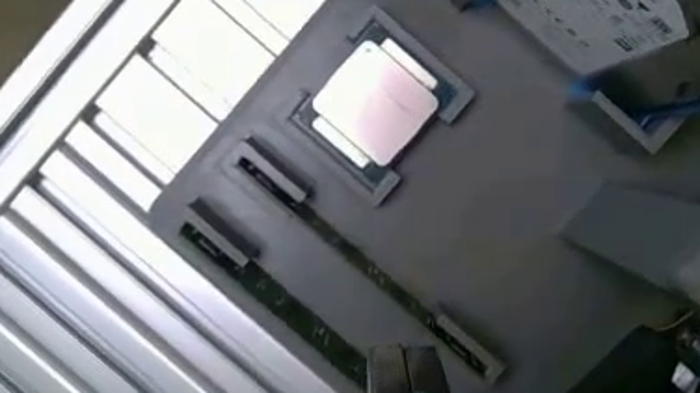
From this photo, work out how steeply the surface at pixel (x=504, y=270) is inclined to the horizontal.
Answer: about 0 deg
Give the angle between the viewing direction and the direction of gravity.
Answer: about 4 deg
